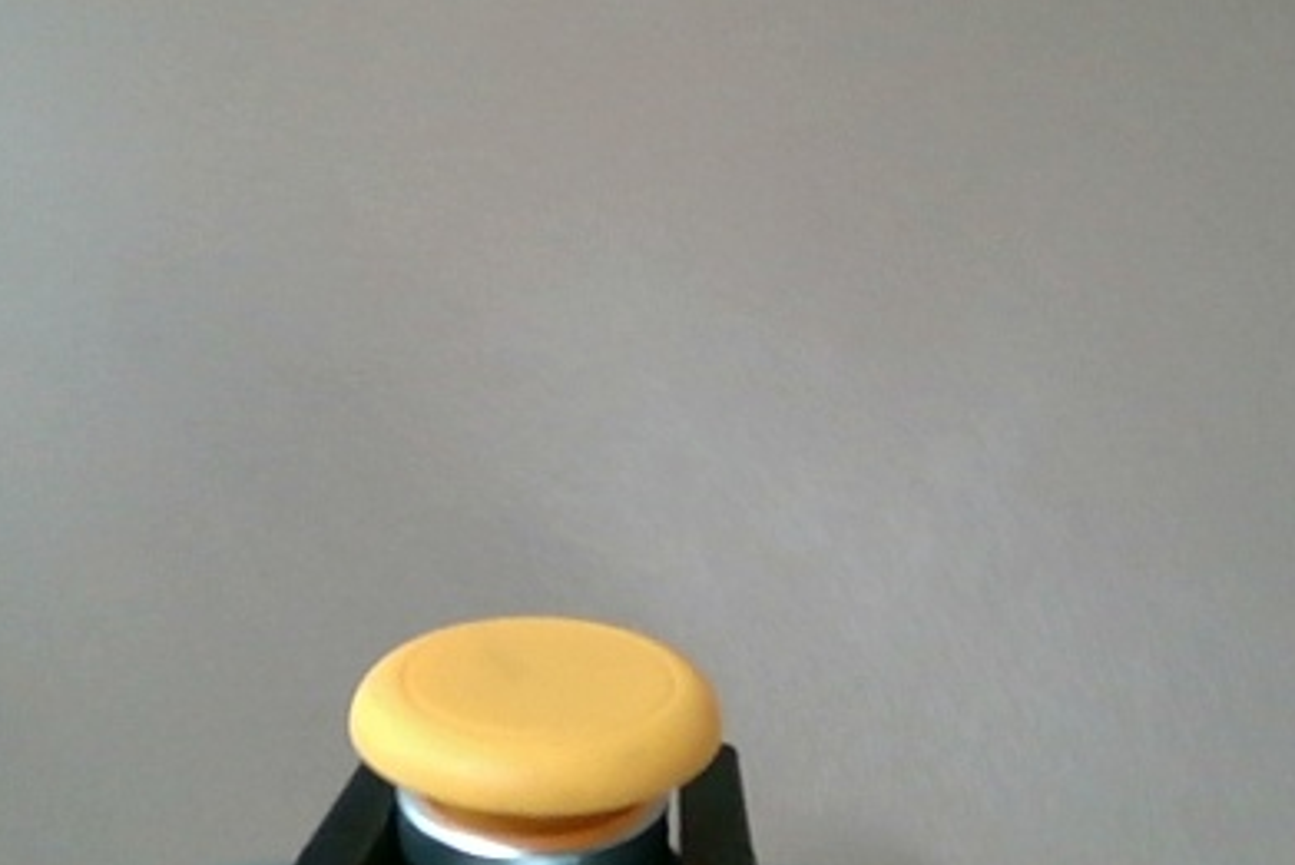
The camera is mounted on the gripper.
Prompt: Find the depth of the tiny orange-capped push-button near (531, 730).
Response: About 12.3 cm

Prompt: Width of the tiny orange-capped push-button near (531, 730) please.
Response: About 3.7 cm

